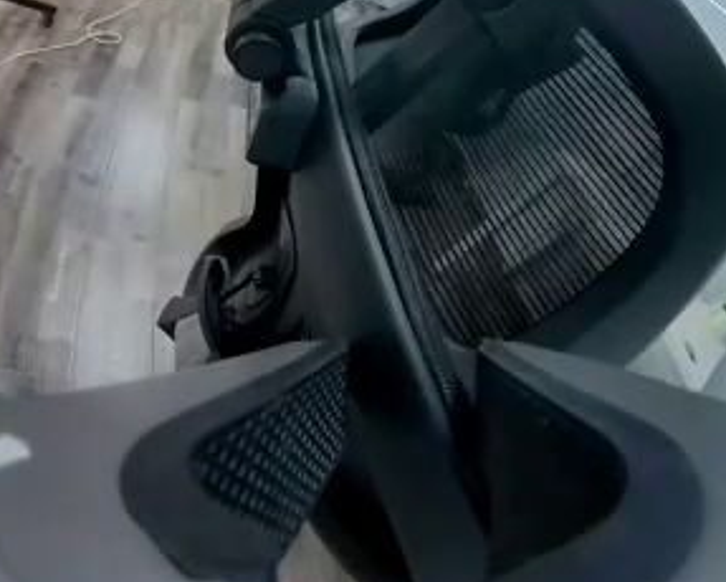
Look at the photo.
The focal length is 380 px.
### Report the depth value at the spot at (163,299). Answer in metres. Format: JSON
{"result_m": 1.292}

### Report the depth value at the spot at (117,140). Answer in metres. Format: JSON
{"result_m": 1.392}

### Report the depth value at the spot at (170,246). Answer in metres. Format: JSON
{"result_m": 1.376}

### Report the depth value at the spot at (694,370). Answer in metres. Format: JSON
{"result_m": 1.059}

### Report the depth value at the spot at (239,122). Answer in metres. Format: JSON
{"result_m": 1.772}

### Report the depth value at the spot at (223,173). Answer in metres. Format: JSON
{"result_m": 1.618}

